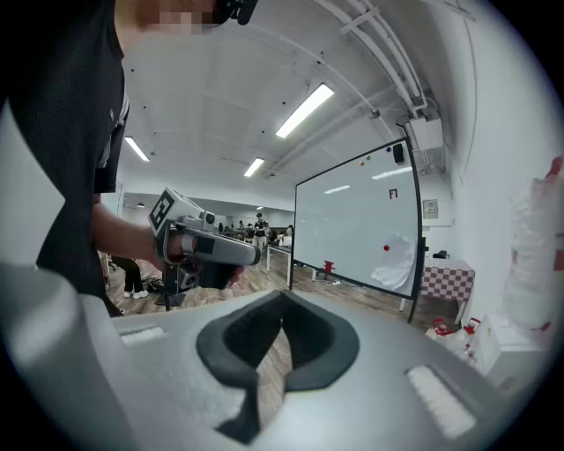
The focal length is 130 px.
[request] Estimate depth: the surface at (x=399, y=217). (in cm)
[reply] 60.2
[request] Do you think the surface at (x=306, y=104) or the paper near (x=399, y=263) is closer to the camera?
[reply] paper near (x=399, y=263)
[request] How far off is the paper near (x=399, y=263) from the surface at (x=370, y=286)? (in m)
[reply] 0.240
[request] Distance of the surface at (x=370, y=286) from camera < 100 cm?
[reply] yes
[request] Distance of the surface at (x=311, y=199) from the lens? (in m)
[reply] 1.331
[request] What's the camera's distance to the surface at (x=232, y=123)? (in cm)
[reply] 279.7
